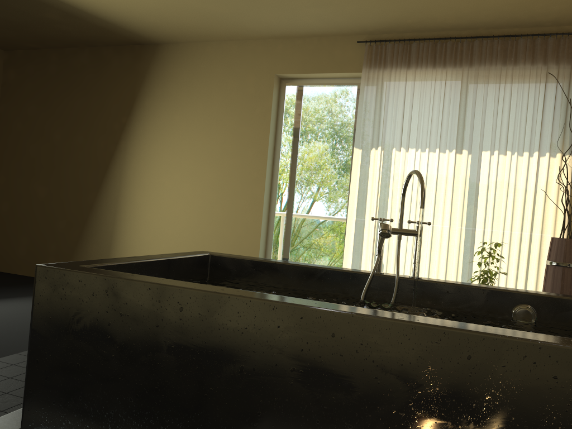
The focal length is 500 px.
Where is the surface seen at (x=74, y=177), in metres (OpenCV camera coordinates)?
(-2.38, -0.33, 5.57)

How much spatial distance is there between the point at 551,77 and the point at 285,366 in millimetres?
3681

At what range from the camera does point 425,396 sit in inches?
45.6

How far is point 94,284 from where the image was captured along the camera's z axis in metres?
1.50

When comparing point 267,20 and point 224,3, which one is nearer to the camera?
point 224,3

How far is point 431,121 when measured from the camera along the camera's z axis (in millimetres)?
4230

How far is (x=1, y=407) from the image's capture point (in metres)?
2.23

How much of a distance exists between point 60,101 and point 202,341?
5.17 meters

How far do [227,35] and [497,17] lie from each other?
243 centimetres

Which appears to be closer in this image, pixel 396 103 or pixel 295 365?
pixel 295 365

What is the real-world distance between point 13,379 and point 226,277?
4.14 ft

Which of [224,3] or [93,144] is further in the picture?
[93,144]

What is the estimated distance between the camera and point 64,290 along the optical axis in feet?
5.04

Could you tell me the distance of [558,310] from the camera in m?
1.93

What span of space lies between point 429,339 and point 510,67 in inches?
140

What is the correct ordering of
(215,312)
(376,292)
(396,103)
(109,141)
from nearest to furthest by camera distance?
(215,312) < (376,292) < (396,103) < (109,141)

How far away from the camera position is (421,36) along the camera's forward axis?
433cm

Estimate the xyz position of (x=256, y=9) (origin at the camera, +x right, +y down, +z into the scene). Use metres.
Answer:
(-0.25, -1.65, 4.15)

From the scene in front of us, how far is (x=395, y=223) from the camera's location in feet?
14.2

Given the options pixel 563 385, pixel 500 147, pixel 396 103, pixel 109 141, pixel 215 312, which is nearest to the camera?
pixel 563 385

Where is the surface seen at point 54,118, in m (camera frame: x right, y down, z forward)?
(-2.67, -1.02, 5.71)

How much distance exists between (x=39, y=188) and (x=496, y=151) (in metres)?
4.89

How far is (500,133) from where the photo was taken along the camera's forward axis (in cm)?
404
